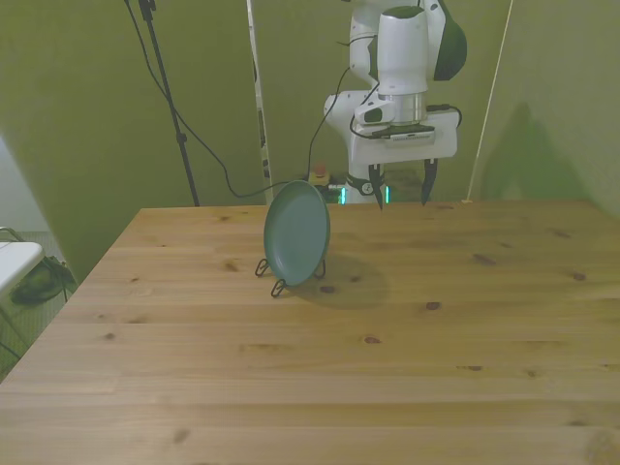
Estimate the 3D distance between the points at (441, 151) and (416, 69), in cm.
16.0
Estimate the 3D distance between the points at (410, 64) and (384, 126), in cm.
10.8
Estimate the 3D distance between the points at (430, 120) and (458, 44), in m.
0.141
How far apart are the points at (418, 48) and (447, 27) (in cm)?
12.6
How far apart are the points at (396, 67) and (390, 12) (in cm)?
8.5
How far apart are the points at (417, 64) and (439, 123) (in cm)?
11.7
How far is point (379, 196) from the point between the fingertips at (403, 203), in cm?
5.8
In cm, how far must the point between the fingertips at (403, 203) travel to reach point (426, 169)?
8.5
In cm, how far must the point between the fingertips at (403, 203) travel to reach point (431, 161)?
10.2
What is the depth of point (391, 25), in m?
0.592
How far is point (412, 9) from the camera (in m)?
0.596
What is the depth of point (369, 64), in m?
0.683
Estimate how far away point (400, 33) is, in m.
0.590
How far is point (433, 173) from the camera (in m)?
0.725
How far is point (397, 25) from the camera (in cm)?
58.8
